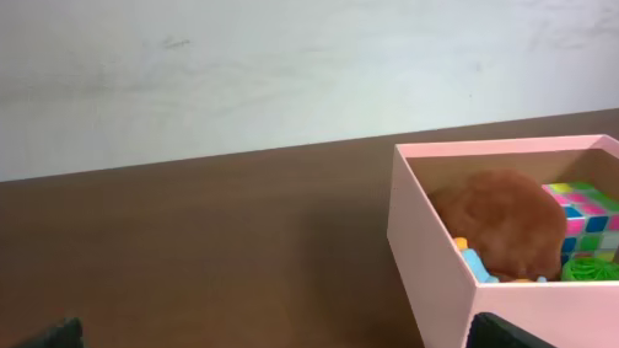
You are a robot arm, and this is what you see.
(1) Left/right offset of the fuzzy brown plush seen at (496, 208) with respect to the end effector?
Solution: Roughly 0.174 m right.
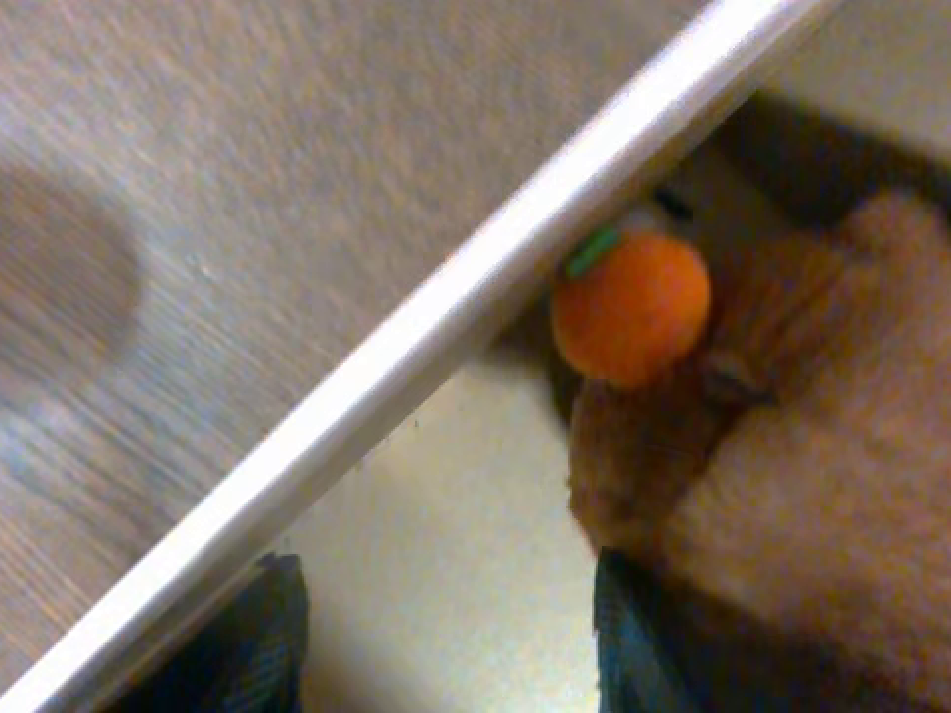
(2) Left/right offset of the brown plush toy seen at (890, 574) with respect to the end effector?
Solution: Roughly 0.063 m right.
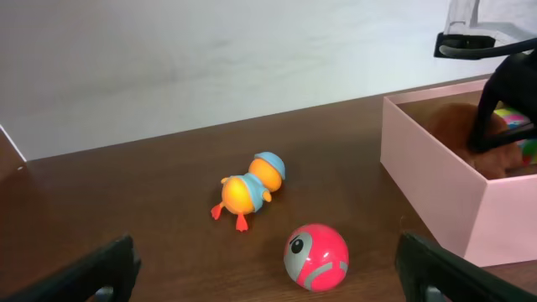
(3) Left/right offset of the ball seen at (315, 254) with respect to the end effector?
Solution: Roughly 0.039 m right.
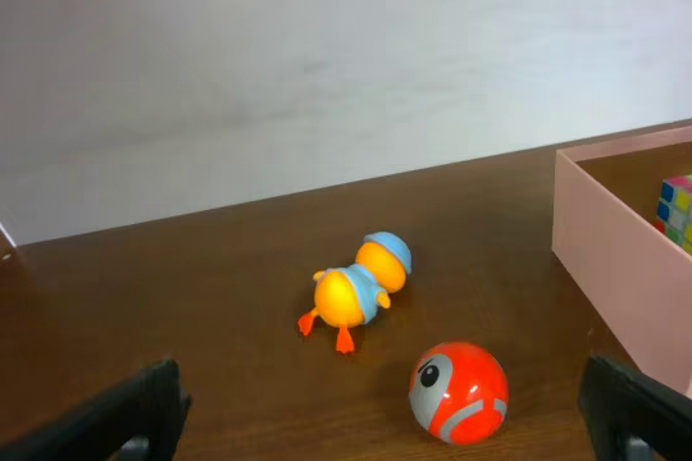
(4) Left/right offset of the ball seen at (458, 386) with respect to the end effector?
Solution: Roughly 0.039 m right.
